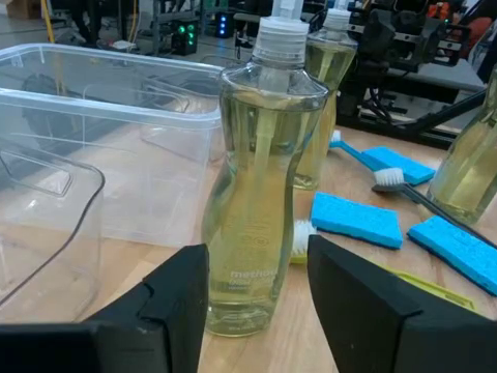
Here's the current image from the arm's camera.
> Should someone behind the camera, looking the same way, grab the light-blue sponge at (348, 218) with their left or right hand if they want to reach across their body?
left
> A curtain is raised over the photo from its bottom edge. Which of the light-blue sponge or the bottle at (272, 97) gets covered first?
the light-blue sponge
> Would swinging the camera left bring the light-blue sponge closer to the middle of the image?
no
> If a sonar at the camera pinged, whose echo would come back last, the bottle at (272, 97) or the light-blue sponge?
the light-blue sponge
> If you index the photo as a matrix with rows counted from the top, does the bottle at (272, 97) sit in a later row than the light-blue sponge?
no
